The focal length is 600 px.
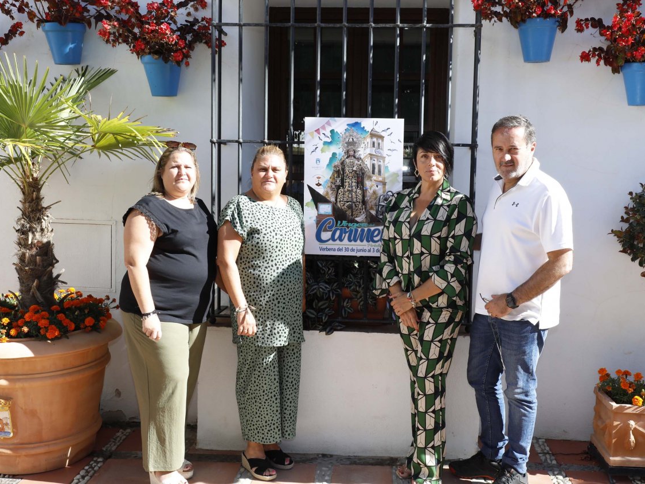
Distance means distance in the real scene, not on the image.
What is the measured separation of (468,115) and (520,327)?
1347 millimetres

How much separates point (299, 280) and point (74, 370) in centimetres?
126

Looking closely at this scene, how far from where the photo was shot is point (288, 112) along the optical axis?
4.68 metres

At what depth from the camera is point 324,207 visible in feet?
11.1

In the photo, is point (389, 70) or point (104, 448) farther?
point (389, 70)

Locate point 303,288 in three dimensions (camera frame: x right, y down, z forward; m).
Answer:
(-0.10, 0.24, 3.13)

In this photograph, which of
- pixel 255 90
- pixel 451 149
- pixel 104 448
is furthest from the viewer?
pixel 255 90

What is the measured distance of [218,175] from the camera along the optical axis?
11.2ft

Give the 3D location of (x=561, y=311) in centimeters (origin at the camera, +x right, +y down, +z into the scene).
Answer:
(141, 41, 350)

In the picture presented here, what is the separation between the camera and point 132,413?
3.91 metres

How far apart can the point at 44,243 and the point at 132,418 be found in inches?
52.7

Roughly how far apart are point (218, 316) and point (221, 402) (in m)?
0.47

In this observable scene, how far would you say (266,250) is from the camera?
291 centimetres

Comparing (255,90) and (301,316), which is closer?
(301,316)

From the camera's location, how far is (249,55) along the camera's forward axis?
13.0 feet

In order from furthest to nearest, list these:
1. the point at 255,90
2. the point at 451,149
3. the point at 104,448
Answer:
1. the point at 255,90
2. the point at 104,448
3. the point at 451,149

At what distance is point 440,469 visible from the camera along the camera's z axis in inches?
115

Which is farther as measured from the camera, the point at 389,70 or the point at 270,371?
the point at 389,70

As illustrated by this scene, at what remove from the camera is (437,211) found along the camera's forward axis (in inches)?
107

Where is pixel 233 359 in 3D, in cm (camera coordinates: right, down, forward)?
(-49, 65, 336)

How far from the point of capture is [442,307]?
9.09 feet

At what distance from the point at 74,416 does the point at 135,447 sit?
1.41 feet

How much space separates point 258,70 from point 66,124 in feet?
4.68
